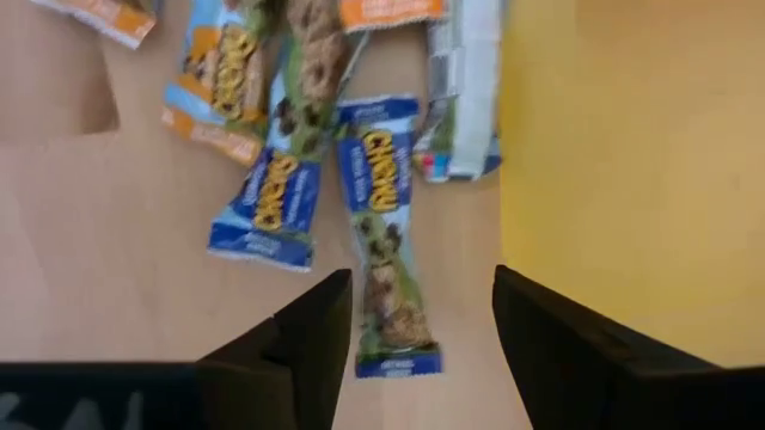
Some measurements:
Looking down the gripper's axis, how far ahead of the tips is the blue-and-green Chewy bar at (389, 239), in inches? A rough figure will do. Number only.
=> 2
